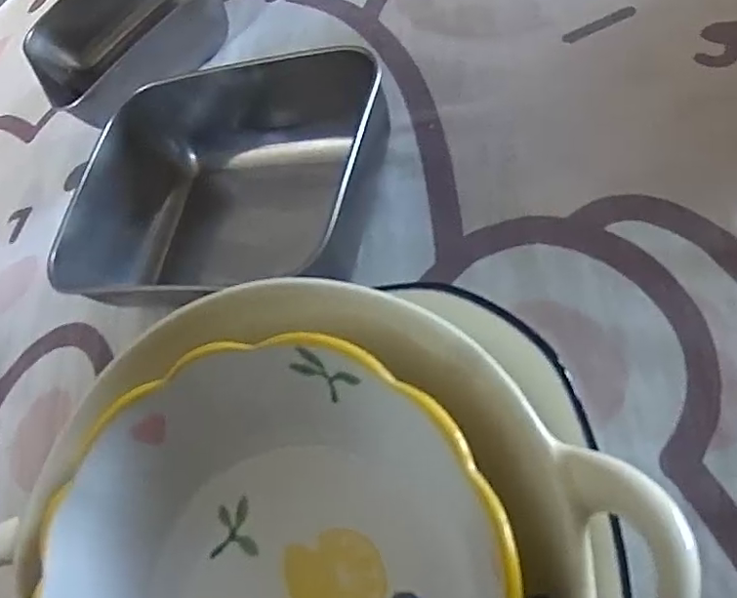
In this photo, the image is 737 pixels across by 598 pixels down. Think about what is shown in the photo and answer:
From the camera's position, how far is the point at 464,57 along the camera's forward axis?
1.014 feet

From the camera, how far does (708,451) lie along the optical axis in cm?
19.8

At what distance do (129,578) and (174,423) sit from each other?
5.1 cm

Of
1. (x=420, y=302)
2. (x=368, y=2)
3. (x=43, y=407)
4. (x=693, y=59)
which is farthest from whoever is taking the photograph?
(x=368, y=2)

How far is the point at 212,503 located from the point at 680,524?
132 mm

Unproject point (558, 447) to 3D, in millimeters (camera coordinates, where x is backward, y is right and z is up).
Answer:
(-155, 42, -33)

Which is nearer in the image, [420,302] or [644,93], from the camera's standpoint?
[420,302]

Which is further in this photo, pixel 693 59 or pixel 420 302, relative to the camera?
pixel 693 59

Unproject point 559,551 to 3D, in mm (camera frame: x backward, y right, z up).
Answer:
(-142, 40, -53)

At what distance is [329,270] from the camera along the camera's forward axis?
0.796ft

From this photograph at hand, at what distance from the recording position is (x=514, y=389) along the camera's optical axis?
163mm

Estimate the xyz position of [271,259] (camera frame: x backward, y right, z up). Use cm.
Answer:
(-29.7, -4.0, 1.7)

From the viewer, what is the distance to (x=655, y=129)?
25.6 cm

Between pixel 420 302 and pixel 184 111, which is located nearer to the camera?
pixel 420 302

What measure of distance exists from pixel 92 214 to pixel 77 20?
20.2 cm

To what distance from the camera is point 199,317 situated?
0.21 metres

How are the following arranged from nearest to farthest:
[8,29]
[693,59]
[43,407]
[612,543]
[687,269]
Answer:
[612,543] < [687,269] < [693,59] < [43,407] < [8,29]

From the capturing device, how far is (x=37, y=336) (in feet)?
1.12

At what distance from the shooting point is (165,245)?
326mm

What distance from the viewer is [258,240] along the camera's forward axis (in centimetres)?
30.5

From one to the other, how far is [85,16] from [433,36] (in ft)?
0.80

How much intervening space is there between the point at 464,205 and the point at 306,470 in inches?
5.14

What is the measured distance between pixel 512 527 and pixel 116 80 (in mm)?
301
